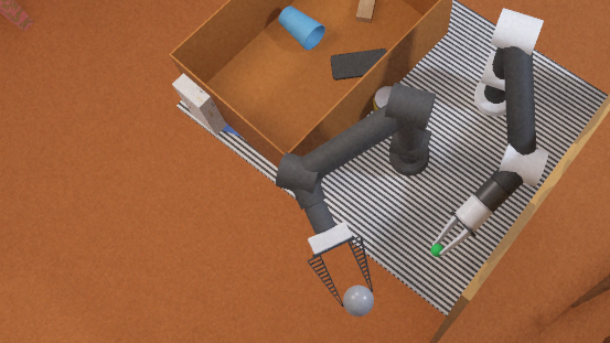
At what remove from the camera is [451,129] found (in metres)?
1.718

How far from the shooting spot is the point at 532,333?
2412 mm

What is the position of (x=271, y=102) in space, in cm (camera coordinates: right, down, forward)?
(-8.9, -18.8, 180.2)

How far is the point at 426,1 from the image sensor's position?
5.791 ft

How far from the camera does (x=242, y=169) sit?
276.4 cm

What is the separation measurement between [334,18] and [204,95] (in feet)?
1.550

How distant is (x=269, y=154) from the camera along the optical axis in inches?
65.51

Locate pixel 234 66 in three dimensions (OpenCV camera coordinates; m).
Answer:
(-0.194, -0.290, 1.851)

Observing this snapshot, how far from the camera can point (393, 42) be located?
5.970ft

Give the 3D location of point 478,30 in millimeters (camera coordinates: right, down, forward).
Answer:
(479, -391, 1805)

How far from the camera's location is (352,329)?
249.7 centimetres

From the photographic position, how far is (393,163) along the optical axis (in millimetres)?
1672

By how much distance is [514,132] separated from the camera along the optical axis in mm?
1422
